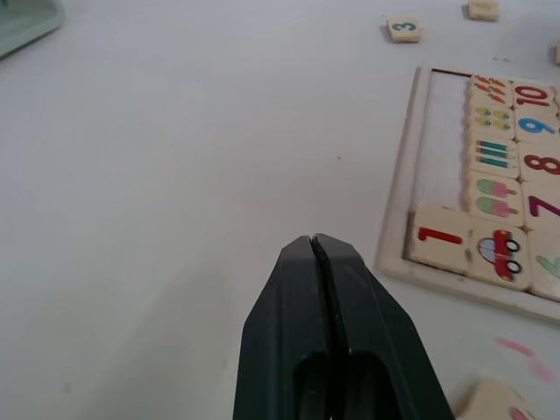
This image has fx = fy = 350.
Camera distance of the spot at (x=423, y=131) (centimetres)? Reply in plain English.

The camera is separated from the spot at (x=423, y=131) by 22.8 centimetres.

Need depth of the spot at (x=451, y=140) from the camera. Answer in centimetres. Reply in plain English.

Seen from the camera, the spot at (x=451, y=140) lies at a depth of 22.1 centimetres.

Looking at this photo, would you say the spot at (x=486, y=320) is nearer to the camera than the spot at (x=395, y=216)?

yep

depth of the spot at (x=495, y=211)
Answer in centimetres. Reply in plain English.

The distance from the camera to the spot at (x=495, y=211) is 18.2 centimetres.

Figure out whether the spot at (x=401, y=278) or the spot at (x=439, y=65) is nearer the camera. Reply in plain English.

Out of the spot at (x=439, y=65) and the spot at (x=401, y=278), closest to the camera is the spot at (x=401, y=278).

